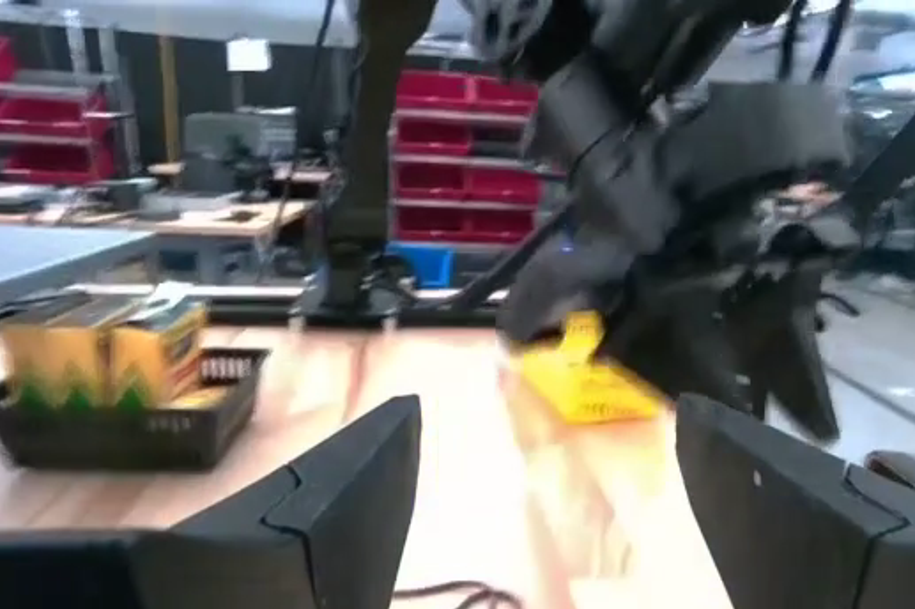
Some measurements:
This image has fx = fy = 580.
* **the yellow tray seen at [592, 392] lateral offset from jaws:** 2.5 in to the right
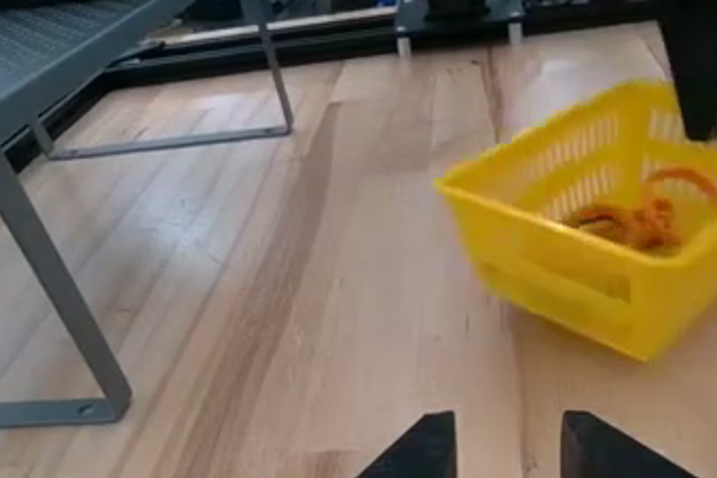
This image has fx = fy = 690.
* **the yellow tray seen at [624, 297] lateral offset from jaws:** 2.2 in to the right
